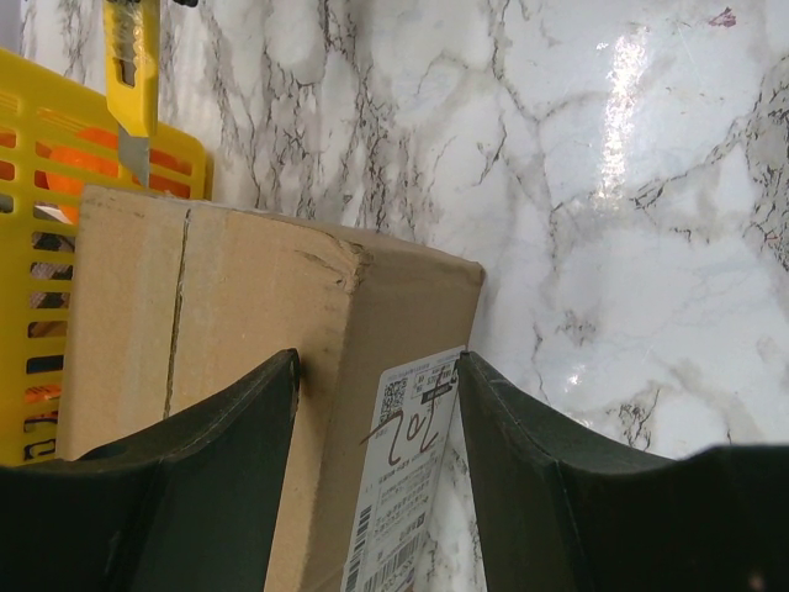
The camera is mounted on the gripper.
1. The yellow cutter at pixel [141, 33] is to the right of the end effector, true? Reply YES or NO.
NO
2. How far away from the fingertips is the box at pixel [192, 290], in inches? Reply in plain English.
The distance separating the box at pixel [192, 290] from the fingertips is 3 inches.
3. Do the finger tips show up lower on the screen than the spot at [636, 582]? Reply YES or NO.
NO.
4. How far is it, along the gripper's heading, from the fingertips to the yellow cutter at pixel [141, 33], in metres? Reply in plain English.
The approach-axis offset between the TCP and the yellow cutter at pixel [141, 33] is 0.10 metres.
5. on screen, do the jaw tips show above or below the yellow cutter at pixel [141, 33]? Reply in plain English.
In the frame, the jaw tips are below the yellow cutter at pixel [141, 33].
